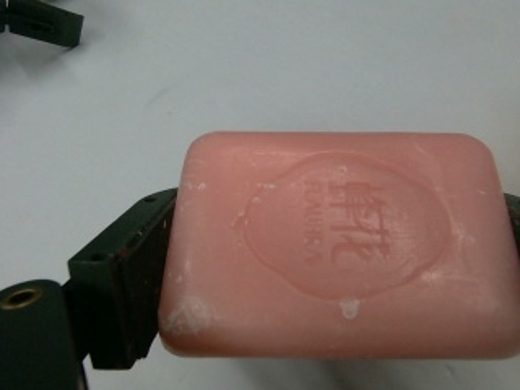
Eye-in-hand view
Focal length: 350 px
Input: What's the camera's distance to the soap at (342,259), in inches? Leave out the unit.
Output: 2.8
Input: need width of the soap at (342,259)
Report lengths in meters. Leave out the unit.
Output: 0.048
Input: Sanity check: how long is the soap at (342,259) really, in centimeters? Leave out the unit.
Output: 7.3
